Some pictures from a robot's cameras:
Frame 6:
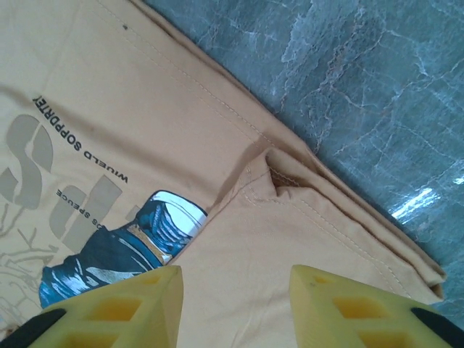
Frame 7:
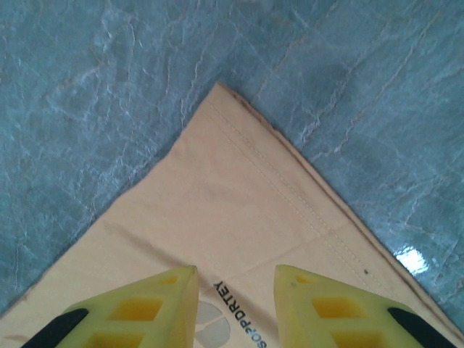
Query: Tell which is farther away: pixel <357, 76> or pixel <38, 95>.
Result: When pixel <357, 76> and pixel <38, 95> are compared by camera distance, the farther is pixel <38, 95>.
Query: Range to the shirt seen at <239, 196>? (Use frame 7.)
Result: In camera coordinates, the shirt seen at <239, 196> has a depth of 6.4 inches.
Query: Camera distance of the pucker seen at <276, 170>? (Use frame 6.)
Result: The pucker seen at <276, 170> appears at a camera distance of 5.8 inches.
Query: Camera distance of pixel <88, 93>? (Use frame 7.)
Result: From the look of it, pixel <88, 93> is 6.8 inches from the camera.
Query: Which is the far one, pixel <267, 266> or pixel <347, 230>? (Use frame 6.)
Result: Of pixel <267, 266> and pixel <347, 230>, the more remote from the camera is pixel <267, 266>.
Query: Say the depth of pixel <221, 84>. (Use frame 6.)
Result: From the look of it, pixel <221, 84> is 5.7 inches from the camera.
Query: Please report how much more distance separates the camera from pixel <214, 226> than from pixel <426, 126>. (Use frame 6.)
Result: Behind pixel <426, 126>, at a greater camera distance, sits pixel <214, 226>, by 2.3 inches.
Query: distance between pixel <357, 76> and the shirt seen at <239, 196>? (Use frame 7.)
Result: Taking depth into account, pixel <357, 76> and the shirt seen at <239, 196> are 3.4 inches apart.
